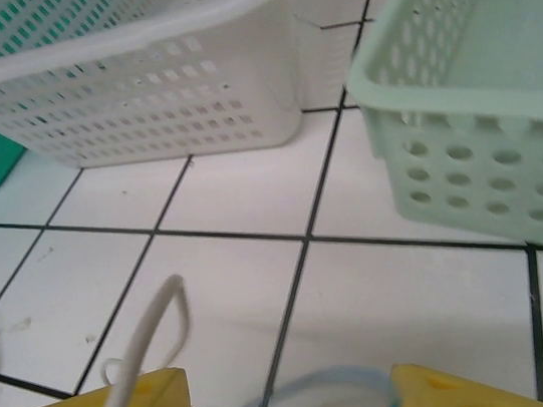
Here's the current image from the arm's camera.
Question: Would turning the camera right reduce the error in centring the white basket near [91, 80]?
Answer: No

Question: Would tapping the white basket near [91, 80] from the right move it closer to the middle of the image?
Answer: No

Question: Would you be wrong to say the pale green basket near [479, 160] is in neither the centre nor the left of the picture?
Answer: No

